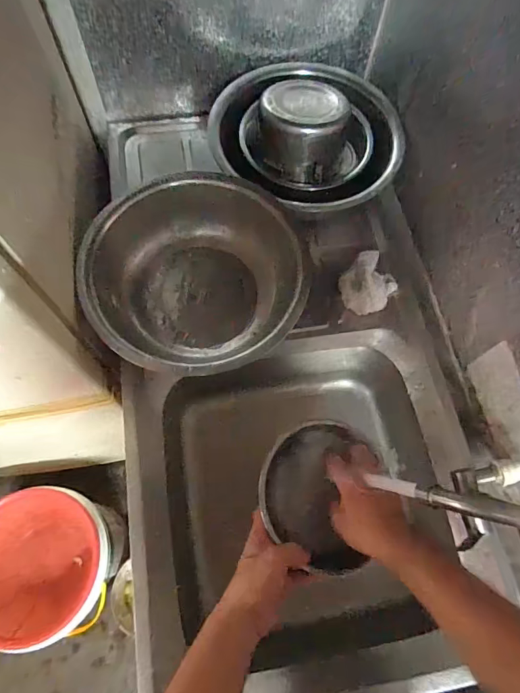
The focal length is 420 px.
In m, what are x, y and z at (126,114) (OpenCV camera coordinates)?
(-0.274, -0.477, 0.861)

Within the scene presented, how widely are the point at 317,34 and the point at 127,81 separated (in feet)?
1.209

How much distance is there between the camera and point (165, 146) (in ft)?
2.794

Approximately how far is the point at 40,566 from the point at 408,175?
1.214 meters

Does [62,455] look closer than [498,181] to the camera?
No

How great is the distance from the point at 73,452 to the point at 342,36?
1.187m

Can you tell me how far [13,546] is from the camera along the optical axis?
1.017 metres

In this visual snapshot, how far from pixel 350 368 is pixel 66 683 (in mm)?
1211

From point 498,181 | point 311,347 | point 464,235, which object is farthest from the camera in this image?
point 311,347

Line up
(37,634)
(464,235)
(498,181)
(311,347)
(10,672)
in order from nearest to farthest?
(498,181)
(464,235)
(311,347)
(37,634)
(10,672)

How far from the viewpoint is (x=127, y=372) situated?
647 mm

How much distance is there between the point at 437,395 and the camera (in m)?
0.667

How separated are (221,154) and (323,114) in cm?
18.4

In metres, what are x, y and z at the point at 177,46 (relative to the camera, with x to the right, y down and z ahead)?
(-0.149, -0.545, 0.760)

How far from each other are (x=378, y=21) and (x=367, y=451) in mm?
780

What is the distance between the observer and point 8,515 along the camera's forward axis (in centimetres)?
102.7

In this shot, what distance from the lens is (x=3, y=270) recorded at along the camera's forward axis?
1.315ft

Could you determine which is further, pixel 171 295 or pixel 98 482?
pixel 98 482

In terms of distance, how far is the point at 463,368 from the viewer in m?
0.678

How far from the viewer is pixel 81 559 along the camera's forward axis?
42.70 inches

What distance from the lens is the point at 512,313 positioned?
54.6 centimetres

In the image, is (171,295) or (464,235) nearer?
(464,235)

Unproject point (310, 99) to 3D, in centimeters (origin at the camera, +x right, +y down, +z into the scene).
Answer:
(8.6, -42.3, 71.8)
